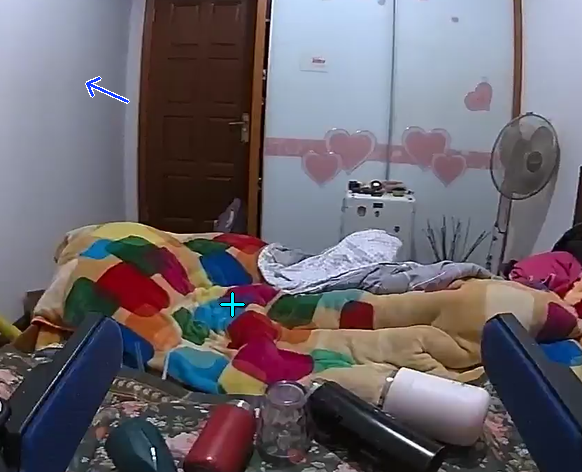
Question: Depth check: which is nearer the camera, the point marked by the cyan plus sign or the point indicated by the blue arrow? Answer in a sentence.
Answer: From the camera's viewpoint, the closer of the point marked by the cyan plus sign and the point indicated by the blue arrow is the point marked by the cyan plus sign.

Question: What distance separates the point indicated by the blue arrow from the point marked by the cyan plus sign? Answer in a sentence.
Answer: From the point indicated by the blue arrow to the point marked by the cyan plus sign it is 1899 millimetres.

